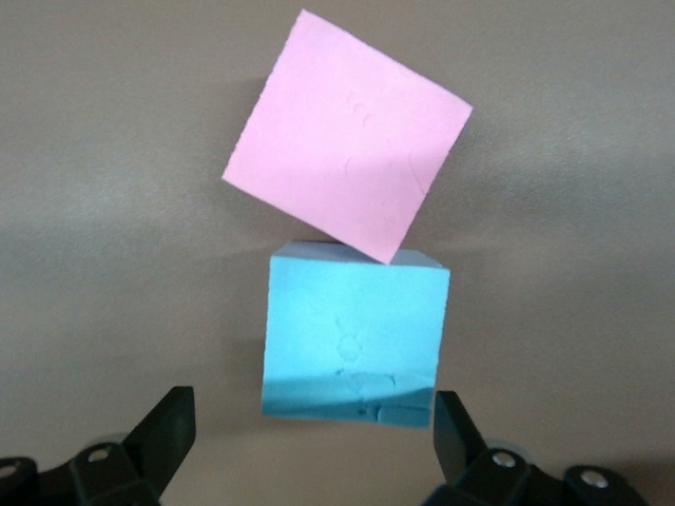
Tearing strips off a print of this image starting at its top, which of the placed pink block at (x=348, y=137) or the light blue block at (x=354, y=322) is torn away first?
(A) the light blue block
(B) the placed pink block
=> B
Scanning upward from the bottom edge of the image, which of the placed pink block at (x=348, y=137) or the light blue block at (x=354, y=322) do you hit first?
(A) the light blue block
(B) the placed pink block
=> A
